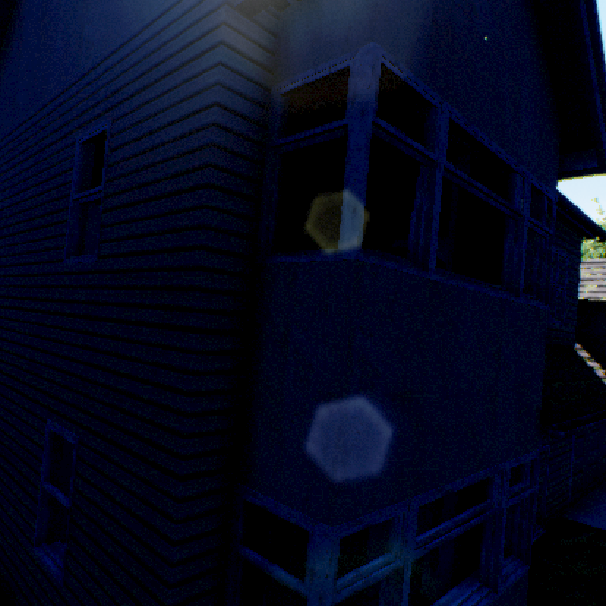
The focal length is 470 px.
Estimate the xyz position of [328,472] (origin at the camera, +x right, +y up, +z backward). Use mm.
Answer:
(194, -1220, -3339)

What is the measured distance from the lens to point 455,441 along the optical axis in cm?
447

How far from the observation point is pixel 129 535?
4.23m

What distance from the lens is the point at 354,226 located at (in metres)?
3.38

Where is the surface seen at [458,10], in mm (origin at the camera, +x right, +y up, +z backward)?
(1443, 2678, -4261)

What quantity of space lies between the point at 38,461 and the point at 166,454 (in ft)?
10.4

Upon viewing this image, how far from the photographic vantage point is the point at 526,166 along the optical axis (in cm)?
547

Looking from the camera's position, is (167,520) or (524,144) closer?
(167,520)

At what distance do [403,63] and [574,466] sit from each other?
1145 centimetres

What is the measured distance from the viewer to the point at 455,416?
175 inches

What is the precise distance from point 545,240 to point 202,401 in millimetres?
5041

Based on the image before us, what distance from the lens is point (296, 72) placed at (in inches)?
159

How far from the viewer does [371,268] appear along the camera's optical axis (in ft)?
11.4

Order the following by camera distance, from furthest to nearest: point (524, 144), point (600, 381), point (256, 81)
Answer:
point (600, 381) > point (524, 144) > point (256, 81)

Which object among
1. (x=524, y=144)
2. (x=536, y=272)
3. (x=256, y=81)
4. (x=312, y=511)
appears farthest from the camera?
(x=536, y=272)

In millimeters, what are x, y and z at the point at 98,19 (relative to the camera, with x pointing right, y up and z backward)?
(-2456, 3442, -6035)

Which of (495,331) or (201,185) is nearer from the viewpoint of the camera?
(201,185)

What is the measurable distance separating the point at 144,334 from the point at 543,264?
514 centimetres

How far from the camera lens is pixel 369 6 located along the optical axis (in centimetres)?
351

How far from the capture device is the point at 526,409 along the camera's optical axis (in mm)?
5727

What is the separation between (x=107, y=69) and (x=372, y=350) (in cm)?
463

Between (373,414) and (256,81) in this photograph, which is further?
(256,81)

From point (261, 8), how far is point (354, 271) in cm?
235
